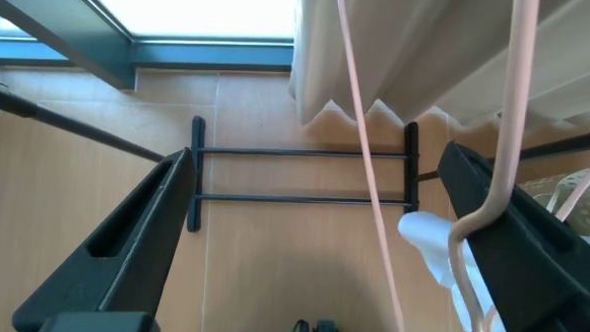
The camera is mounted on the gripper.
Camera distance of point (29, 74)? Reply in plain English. The camera is separated from point (29, 74) by 50.7 in.
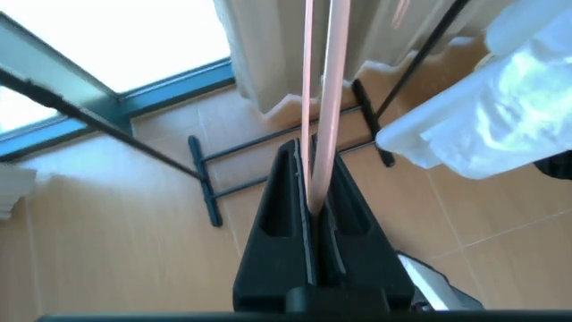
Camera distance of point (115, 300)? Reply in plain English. The camera is separated from point (115, 300) by 46.1 in.
